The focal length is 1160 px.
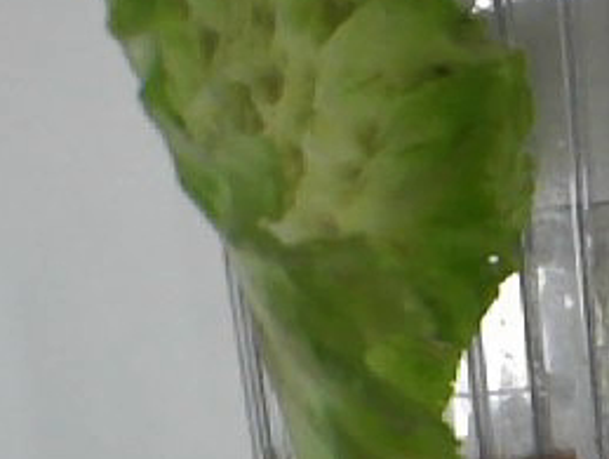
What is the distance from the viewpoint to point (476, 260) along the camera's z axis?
0.665 ft

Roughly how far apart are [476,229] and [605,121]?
0.095ft

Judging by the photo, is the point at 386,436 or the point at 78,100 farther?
the point at 78,100

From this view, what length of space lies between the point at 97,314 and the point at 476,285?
0.247ft

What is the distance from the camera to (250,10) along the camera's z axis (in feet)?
0.534

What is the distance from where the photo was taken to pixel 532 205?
204 mm

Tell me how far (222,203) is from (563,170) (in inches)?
3.58

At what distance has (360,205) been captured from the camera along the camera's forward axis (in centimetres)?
19.1

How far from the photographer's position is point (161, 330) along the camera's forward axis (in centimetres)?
22.8

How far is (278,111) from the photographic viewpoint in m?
0.171

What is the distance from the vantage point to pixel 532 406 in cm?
21.5

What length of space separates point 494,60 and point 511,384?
6.2cm

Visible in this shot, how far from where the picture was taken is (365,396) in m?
0.131

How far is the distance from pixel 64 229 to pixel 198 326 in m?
0.032

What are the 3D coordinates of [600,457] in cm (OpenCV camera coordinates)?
(5.5, 4.2, 21.4)

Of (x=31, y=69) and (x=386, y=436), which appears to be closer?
(x=386, y=436)

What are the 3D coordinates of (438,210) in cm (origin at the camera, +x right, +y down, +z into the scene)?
(2.3, -0.3, 19.6)

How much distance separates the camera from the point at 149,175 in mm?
219

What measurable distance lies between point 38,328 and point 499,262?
93 millimetres

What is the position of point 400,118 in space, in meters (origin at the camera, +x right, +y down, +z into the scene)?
(0.016, -0.018, 0.188)
